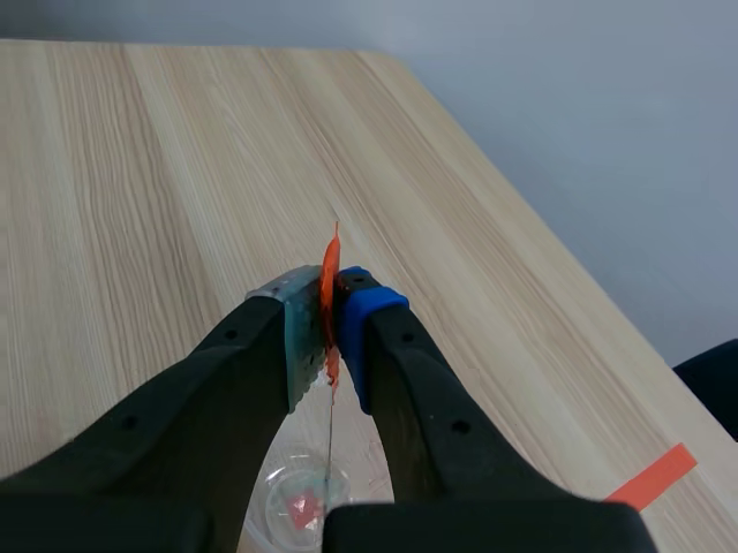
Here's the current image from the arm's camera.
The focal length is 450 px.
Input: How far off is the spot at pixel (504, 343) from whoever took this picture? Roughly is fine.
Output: It's about 16 inches away.
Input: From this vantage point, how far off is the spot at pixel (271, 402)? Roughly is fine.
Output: It's 4 inches away.
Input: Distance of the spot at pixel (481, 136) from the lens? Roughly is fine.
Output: It's about 31 inches away.
